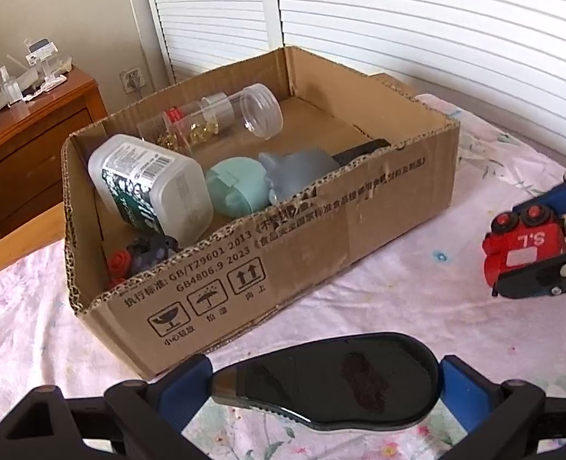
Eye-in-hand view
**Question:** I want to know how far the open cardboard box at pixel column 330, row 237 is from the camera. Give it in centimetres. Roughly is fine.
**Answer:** About 23 centimetres

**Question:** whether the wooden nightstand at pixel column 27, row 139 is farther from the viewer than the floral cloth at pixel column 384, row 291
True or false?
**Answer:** True

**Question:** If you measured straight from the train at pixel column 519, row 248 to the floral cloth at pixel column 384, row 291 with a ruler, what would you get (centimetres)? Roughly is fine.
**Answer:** About 9 centimetres

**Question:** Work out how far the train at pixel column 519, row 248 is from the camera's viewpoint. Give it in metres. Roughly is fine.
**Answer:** About 0.19 metres

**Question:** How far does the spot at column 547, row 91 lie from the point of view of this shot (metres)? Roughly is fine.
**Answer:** About 0.40 metres

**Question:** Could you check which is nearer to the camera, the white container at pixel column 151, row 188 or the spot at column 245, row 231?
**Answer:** The spot at column 245, row 231

